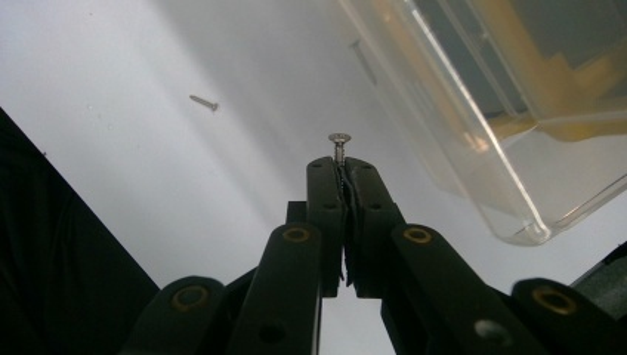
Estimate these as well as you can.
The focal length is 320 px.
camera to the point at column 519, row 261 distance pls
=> 31.4 cm
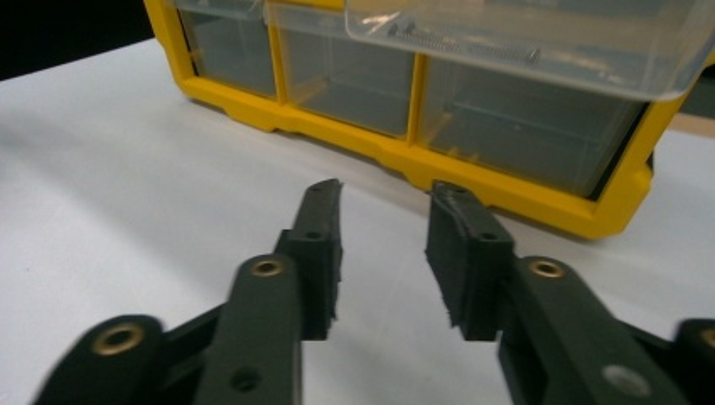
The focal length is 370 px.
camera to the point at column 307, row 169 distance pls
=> 28.2 cm
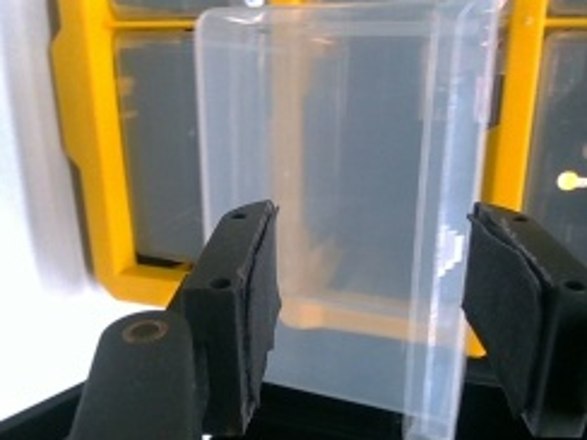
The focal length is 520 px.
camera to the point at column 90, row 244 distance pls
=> 28.7 cm
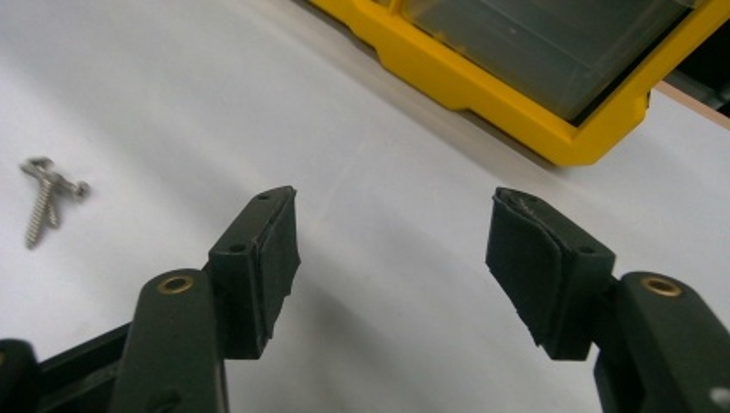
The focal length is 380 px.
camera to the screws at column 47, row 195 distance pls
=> 12.3 cm
